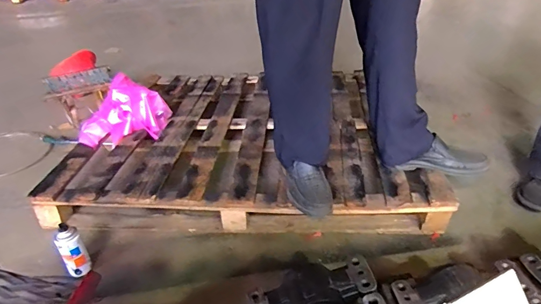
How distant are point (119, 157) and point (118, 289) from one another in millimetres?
470

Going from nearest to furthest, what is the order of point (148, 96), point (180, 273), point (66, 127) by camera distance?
point (180, 273) → point (148, 96) → point (66, 127)

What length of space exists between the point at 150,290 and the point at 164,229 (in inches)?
7.94

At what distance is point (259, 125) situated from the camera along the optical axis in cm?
141.5

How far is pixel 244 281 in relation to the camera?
97.2 centimetres

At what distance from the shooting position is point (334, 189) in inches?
43.52

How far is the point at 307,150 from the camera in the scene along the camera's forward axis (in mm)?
1056

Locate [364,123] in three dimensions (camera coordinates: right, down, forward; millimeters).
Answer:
(350, -104, 1455)

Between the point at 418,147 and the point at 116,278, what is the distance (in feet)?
2.87

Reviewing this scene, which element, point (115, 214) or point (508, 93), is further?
point (508, 93)

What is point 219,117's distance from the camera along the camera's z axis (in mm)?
1525

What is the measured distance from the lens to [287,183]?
3.564 ft

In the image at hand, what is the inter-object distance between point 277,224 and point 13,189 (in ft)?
3.15

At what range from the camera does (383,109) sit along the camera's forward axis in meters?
1.02

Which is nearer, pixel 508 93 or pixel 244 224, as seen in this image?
pixel 244 224

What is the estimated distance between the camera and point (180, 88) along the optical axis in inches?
73.44

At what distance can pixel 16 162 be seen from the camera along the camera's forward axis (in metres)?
1.54

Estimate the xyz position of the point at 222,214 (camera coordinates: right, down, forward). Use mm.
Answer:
(-136, 178, 1089)

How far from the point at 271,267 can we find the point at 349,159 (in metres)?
0.41

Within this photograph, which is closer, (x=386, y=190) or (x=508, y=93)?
(x=386, y=190)

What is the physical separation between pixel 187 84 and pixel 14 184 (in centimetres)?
87.5

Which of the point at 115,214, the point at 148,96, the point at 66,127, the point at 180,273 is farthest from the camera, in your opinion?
the point at 66,127

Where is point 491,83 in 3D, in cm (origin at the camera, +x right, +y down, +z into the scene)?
(112.3, -34.6, 200.5)
